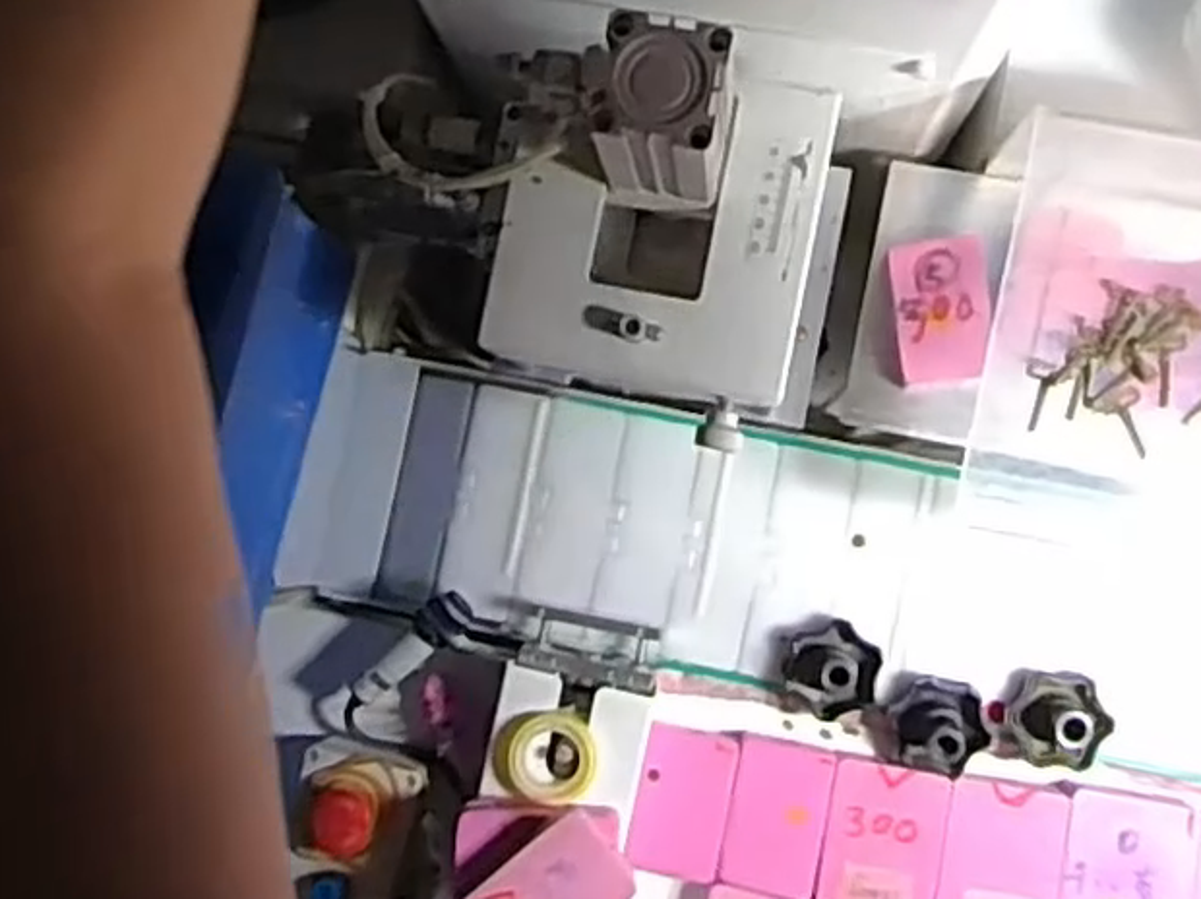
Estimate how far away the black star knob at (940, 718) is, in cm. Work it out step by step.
Endpoints: (939, 677), (940, 774)
Physical size ≈ 4.5 cm
Size in pixels = √((940 − 939)² + (774 − 677)²) = 97 px
Focal length ≈ 1220 px
Depth = focal length × physical size / size in pixels = 1220 × 4.5 / 97 = 56.6 cm
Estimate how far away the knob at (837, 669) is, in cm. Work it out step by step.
Endpoints: (778, 664), (883, 664)
Physical size ≈ 4.9 cm
Size in pixels = 883 − 778 = 105 px
Depth = focal length × physical size / size in pixels = 1220 × 4.9 / 105 = 56.9 cm
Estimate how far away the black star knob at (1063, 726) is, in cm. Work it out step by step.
Endpoints: (1003, 721), (1114, 721)
Physical size ≈ 5.1 cm
Size in pixels = 1114 − 1003 = 111 px
Depth = focal length × physical size / size in pixels = 1220 × 5.1 / 111 = 56.1 cm
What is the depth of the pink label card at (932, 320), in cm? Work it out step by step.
Endpoints: (938, 238), (938, 385)
Physical size ≈ 7.0 cm
Size in pixels = 385 − 238 = 147 px
Depth = focal length × physical size / size in pixels = 1220 × 7.0 / 147 = 58.1 cm
